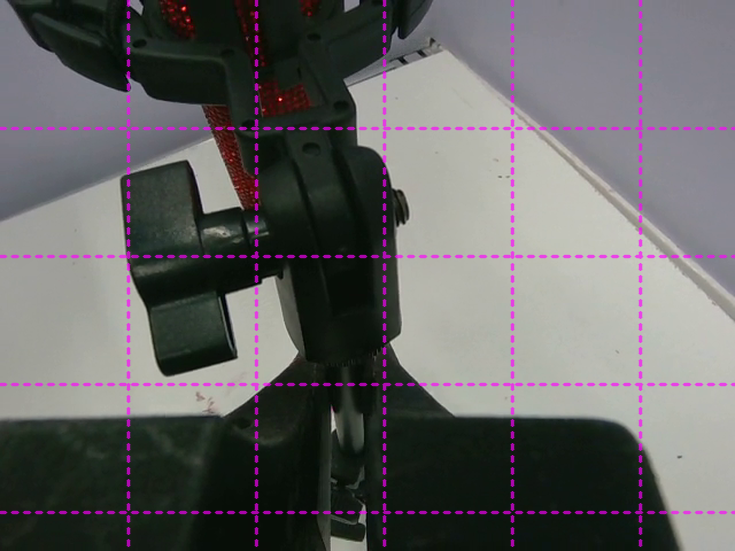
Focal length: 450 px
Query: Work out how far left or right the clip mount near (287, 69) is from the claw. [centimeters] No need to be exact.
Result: It comes to 2 cm left.
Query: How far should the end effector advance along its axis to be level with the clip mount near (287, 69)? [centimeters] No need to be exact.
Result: 6 cm ahead.
